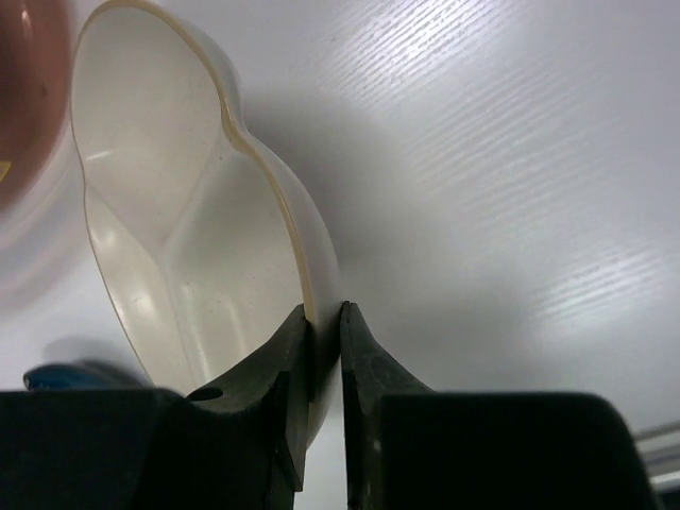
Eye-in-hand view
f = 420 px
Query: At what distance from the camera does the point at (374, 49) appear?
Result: ~227 millimetres.
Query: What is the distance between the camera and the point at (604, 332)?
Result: ~227 millimetres.
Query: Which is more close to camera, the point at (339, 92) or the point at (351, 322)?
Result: The point at (351, 322).
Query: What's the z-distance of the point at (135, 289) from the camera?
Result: ~253 millimetres.
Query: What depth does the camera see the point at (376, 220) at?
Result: ~250 millimetres.
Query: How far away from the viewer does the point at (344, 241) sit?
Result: ~259 millimetres.
